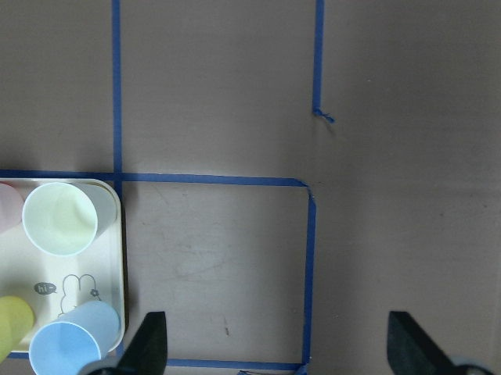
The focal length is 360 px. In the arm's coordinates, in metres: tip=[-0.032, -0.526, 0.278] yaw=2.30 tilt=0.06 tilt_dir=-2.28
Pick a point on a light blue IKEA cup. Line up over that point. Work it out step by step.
Light blue IKEA cup: at (81, 337)
Spot straight below the gripper: (266, 221)
Error right in the image ≈ -0.233 m
Error up in the image ≈ -0.139 m
Image right, in the arm's axes = (cos(yaw), sin(yaw)) = (cos(2.30), sin(2.30)) = (-0.666, 0.746)
Image up, in the arm's axes = (-sin(yaw), cos(yaw)) = (-0.746, -0.666)
Move = error right * image right + error up * image up = -0.233 * (-0.666, 0.746) + (-0.139) * (-0.746, -0.666) = (0.259, -0.081) m
Goal = tip + move = (-0.032, -0.526) + (0.259, -0.081) = (0.227, -0.607) m
Length of the move = sqrt(0.259^2 + (-0.081)^2) = 0.271 m
Lined up already (within 0.02 m)? 0.271 >= 0.02, so no
